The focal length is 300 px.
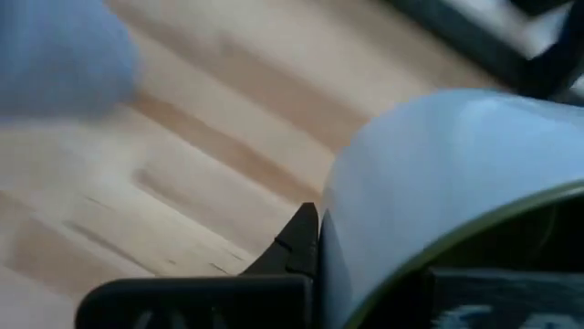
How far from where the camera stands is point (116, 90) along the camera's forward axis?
194 millimetres

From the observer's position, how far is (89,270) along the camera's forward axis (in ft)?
0.661

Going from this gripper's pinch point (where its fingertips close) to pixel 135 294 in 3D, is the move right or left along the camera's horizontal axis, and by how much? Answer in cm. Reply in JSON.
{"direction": "left", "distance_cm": 3.0}

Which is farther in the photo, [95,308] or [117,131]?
[117,131]

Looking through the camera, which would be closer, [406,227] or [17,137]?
[406,227]

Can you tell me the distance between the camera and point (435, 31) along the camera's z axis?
0.644 ft

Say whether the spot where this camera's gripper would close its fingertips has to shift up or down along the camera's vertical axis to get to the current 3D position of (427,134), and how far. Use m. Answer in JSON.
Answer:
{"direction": "up", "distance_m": 0.027}

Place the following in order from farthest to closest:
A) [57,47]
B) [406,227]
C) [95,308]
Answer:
[57,47] → [406,227] → [95,308]

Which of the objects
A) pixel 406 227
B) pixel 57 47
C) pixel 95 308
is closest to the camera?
pixel 95 308

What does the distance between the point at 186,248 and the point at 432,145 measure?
18.0cm

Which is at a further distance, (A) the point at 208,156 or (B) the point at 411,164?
(A) the point at 208,156

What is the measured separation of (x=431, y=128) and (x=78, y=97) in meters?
0.214

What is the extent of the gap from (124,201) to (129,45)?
0.339ft

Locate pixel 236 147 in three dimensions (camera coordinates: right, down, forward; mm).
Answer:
(-41, -12, 201)

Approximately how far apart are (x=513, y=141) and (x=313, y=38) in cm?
15.9

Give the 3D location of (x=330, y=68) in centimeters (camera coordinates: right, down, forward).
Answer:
(2.3, -6.6, 20.2)

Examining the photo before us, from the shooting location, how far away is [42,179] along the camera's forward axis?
19.5 centimetres

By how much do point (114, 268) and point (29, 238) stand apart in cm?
5.8

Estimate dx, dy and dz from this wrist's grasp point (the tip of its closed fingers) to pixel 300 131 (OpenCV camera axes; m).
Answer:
(-0.008, -0.042, 0.094)

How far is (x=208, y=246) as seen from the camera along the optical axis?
205 millimetres

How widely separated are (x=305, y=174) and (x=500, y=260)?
12.3 cm

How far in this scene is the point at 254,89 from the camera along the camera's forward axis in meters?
0.199

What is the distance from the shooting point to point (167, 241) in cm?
20.3

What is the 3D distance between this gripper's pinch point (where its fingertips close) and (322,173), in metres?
0.098

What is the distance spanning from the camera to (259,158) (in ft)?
0.666

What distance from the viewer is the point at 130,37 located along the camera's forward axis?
192 millimetres

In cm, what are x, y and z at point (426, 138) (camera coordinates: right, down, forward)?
(3.6, -0.7, 8.3)
